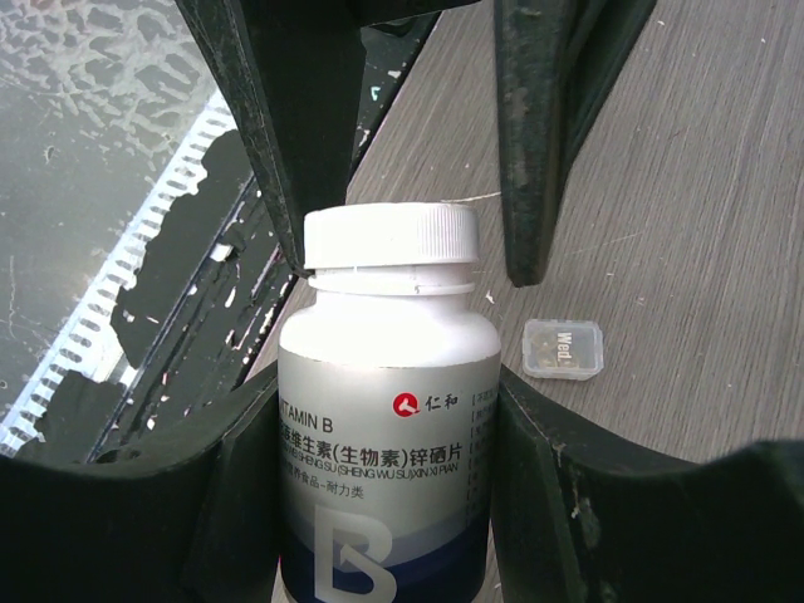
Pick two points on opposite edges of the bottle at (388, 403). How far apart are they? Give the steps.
Actual size ≈ 4.5 cm
Edge pixels: (280, 403), (495, 403)
Apparent size = 495 − 280 = 215 px
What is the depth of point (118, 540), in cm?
5.6
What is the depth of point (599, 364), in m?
0.252
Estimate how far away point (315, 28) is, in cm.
12.0
